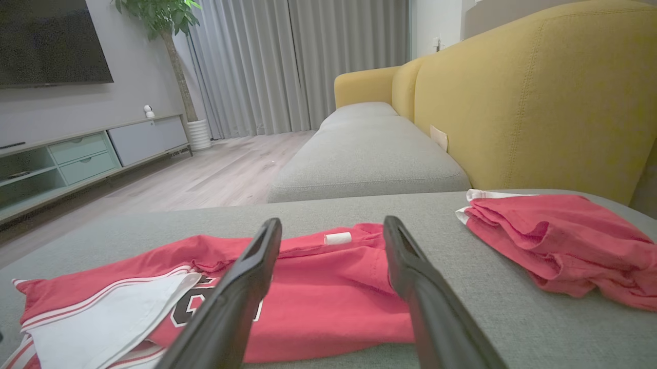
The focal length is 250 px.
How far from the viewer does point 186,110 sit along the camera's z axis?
10.574 feet

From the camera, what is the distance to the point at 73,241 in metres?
0.45

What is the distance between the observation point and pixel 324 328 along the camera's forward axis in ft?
0.61

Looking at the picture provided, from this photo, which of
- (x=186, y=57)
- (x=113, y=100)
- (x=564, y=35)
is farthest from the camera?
(x=186, y=57)

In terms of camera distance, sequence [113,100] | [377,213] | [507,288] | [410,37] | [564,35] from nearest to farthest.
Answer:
[507,288]
[377,213]
[564,35]
[113,100]
[410,37]

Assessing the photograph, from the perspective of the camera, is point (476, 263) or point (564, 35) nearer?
point (476, 263)

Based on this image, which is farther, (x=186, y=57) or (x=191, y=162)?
(x=186, y=57)

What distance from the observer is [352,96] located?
273.3 cm

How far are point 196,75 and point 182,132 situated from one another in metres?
1.38

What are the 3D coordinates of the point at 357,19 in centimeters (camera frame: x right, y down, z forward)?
(36.9, -237.3, 318.3)

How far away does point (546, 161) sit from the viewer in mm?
500

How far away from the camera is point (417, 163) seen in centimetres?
67.6

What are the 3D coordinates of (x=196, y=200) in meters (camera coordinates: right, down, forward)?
(-0.868, -0.030, 1.648)

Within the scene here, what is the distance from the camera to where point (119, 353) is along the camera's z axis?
190 millimetres

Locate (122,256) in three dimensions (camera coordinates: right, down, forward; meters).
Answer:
(-0.300, 0.076, 0.359)

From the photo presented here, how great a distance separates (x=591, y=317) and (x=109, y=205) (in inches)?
94.15

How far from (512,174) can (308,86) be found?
3.53m

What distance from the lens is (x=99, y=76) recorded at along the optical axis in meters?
2.17

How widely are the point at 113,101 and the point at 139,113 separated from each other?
307 mm

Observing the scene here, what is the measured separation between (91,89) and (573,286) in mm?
3264

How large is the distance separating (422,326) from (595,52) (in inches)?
25.00

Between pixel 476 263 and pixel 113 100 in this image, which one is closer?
pixel 476 263

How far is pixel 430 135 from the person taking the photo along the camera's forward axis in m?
1.08
